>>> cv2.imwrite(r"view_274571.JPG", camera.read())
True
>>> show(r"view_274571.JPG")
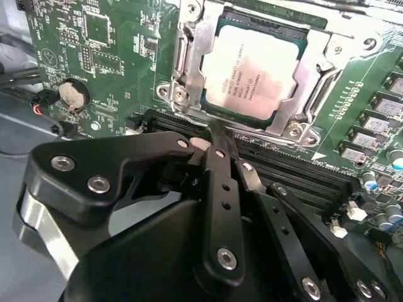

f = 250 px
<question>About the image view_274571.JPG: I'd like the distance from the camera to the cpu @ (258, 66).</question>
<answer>0.125 metres</answer>
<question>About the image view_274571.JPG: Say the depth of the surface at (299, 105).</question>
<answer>0.132 metres</answer>
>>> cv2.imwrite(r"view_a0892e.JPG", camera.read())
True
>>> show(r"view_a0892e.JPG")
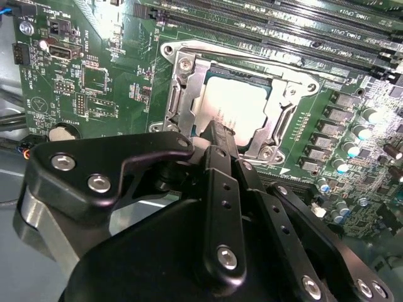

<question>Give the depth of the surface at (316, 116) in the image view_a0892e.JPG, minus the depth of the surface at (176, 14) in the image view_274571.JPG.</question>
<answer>0.043 metres</answer>
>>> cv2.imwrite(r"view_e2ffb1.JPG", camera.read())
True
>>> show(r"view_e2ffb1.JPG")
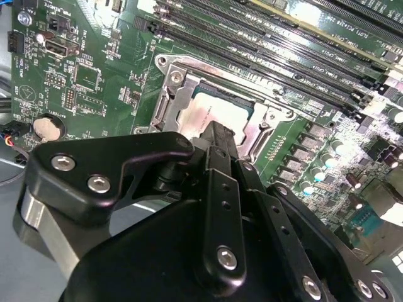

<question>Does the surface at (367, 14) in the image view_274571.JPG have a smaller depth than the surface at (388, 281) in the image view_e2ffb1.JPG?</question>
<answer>yes</answer>
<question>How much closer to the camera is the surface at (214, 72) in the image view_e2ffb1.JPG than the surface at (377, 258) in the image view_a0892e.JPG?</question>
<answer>0.027 metres</answer>
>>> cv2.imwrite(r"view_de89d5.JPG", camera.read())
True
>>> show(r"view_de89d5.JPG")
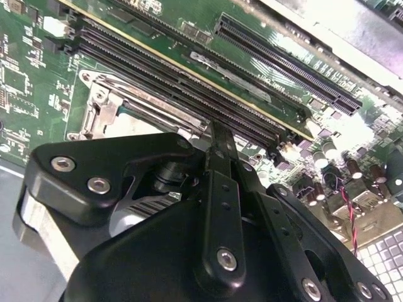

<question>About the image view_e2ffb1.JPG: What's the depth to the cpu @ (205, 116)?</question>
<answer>0.173 metres</answer>
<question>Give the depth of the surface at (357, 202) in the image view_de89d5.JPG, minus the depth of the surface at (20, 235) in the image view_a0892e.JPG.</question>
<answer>0.097 metres</answer>
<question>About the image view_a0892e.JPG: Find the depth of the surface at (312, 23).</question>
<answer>0.142 metres</answer>
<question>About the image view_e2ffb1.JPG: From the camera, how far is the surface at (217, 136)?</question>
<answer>0.142 metres</answer>
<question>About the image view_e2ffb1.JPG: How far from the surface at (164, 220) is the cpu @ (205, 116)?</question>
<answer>0.108 metres</answer>
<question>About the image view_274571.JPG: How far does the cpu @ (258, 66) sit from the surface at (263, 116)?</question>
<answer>0.029 metres</answer>
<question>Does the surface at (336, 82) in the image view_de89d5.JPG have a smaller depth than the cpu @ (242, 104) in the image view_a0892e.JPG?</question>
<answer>yes</answer>
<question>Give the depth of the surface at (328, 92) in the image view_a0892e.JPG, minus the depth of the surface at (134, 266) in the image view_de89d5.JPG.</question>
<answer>0.105 metres</answer>
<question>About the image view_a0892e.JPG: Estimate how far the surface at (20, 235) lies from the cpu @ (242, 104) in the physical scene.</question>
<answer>0.132 metres</answer>
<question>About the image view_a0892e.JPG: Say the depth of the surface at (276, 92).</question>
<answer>0.158 metres</answer>
